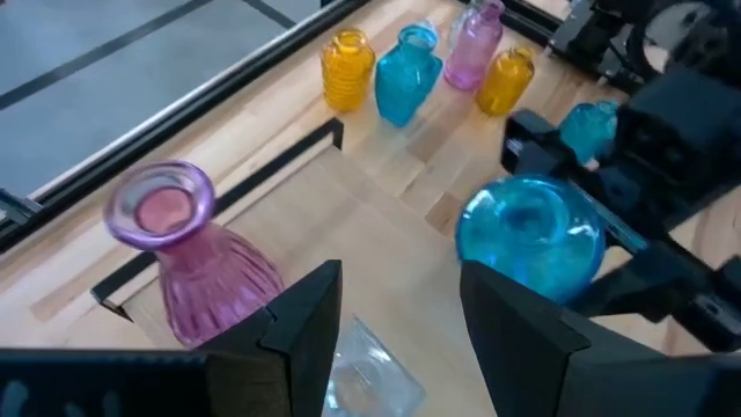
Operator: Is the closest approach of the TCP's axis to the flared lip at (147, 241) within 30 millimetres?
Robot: no
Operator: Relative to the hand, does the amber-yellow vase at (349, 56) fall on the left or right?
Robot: Left, no doubt.
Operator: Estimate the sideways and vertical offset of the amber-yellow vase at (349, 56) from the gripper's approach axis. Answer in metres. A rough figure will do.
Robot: It's 0.04 metres left and 0.08 metres up in the gripper's frame.
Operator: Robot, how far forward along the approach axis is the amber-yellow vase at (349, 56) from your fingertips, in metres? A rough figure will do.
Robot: Around 0.42 metres forward.
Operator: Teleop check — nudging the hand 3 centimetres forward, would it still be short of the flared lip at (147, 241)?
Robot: no
